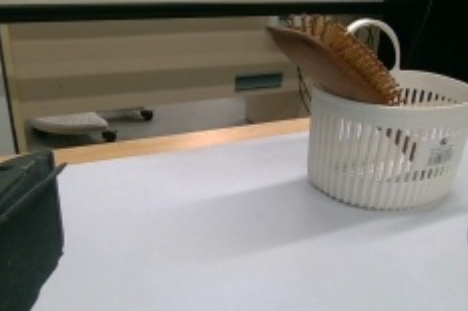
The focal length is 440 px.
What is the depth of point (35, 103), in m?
1.431
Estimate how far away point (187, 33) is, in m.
1.527
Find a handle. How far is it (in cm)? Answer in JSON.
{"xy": [366, 23], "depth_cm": 42.7}
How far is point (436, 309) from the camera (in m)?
0.282
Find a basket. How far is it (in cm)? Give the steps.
Position in the image: (384, 147)
Endpoints: (314, 88), (458, 160)
Size in the image = sqrt((458 - 314)^2 + (160 - 88)^2) = 161 px
Real size ≈ 14.6 cm
Depth = focal length * real size / size in the image = 440 * 14.6 / 161 = 39.9 cm
